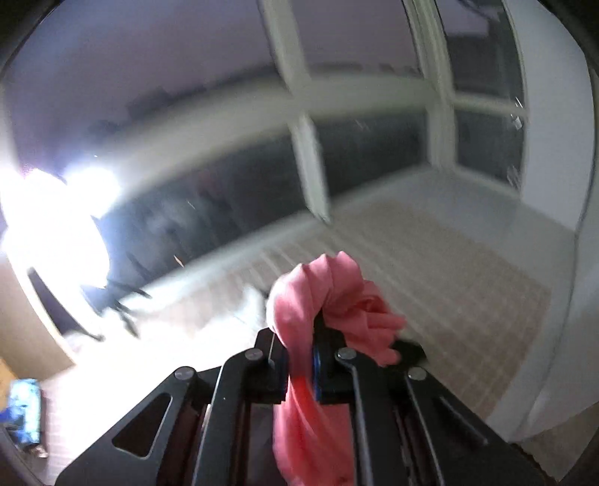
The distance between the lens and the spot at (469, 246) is 50.1 cm.
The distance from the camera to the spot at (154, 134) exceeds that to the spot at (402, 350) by 7.0 cm.
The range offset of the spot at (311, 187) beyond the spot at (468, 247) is 19.7 cm.
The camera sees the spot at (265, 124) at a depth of 51.9 cm.
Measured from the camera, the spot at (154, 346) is 45.1 cm away.
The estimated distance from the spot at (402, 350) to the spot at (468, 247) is 37.0 cm.
